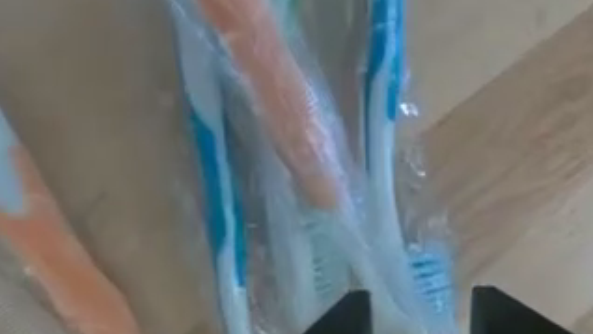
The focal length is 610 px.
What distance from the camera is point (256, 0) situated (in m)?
0.115

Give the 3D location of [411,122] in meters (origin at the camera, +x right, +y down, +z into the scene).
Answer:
(0.028, -0.011, 0.145)

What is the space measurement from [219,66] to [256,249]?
0.137ft

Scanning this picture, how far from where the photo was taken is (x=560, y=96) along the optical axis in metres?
0.154

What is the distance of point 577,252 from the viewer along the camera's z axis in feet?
0.574

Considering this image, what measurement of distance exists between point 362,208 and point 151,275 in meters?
0.049

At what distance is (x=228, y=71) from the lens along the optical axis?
0.394 ft

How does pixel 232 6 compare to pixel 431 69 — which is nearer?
pixel 232 6

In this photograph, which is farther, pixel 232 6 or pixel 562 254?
pixel 562 254

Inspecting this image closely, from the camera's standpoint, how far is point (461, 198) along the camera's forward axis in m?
0.156

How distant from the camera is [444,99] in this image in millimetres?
145

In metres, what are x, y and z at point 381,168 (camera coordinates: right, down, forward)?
(0.020, 0.000, 0.139)

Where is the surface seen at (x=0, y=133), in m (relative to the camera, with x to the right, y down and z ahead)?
(-0.054, -0.006, 0.118)

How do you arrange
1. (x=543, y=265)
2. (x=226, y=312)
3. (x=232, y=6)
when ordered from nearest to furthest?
(x=232, y=6) < (x=226, y=312) < (x=543, y=265)

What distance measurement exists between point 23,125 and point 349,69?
65 millimetres

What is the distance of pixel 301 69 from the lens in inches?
4.82

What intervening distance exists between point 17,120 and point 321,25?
0.062 metres

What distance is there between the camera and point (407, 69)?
0.140 m

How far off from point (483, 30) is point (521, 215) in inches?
2.15

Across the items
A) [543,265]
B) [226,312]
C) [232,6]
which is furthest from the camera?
[543,265]

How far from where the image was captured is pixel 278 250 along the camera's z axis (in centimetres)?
13.7

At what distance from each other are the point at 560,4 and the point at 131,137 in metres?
0.106

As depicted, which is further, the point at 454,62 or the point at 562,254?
the point at 562,254
